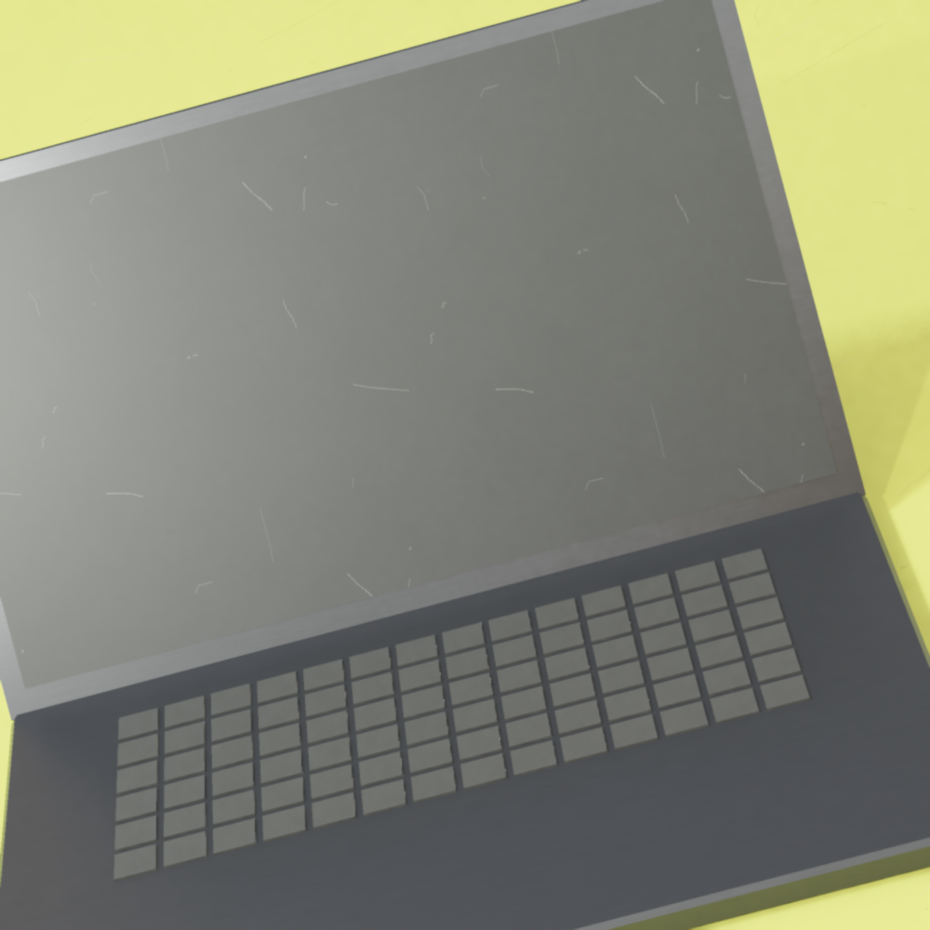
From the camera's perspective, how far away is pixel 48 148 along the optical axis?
4.252ft

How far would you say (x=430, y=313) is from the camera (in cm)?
129.0

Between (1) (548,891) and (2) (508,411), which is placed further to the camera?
(2) (508,411)

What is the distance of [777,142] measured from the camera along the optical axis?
1624 mm

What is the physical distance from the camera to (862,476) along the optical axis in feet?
4.33

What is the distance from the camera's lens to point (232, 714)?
1258mm

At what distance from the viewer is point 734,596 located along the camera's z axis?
1.24 metres

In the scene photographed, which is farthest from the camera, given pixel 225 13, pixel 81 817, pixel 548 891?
pixel 225 13

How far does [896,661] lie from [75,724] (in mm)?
333

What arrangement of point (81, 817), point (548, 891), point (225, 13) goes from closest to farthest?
1. point (548, 891)
2. point (81, 817)
3. point (225, 13)

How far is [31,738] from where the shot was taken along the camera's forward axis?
1.28 meters

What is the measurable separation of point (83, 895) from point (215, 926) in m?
0.06

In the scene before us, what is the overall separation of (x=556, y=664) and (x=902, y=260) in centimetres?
34.2

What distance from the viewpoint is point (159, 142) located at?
1293 millimetres

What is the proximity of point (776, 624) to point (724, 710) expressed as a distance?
5.6 cm

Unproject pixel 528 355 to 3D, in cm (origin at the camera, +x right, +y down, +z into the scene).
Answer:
(2.6, -4.4, 128.9)

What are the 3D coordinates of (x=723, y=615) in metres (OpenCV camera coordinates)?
(0.099, 0.057, 1.230)

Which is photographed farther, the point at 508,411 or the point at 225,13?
the point at 225,13

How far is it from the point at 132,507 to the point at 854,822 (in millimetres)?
350

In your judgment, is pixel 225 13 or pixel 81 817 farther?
pixel 225 13

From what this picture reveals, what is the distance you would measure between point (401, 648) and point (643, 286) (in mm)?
174

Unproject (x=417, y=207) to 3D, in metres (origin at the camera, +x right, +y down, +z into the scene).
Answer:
(-0.019, -0.103, 1.289)

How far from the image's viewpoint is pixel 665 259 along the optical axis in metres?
1.29
